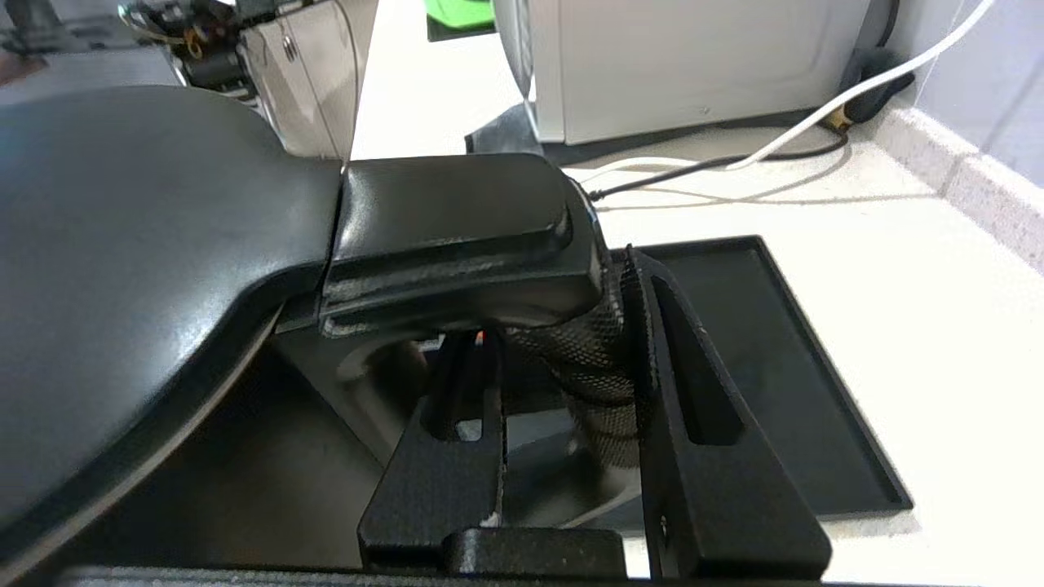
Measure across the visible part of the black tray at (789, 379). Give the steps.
Real span ~ 24.2 cm
Opposite edges: (701, 243), (875, 511)
Span in pixels = sqrt((875 - 701)**2 + (511 - 243)**2) = 320 px
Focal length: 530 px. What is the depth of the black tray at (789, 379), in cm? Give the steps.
Depth = focal length * real span / span in pixels = 530 * 24.2 / 320 = 40.1 cm
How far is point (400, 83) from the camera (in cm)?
84.1
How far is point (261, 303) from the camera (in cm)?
7.3
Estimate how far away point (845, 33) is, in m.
0.53
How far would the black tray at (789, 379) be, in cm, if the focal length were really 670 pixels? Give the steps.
Depth = focal length * real span / span in pixels = 670 * 24.2 / 320 = 50.7 cm
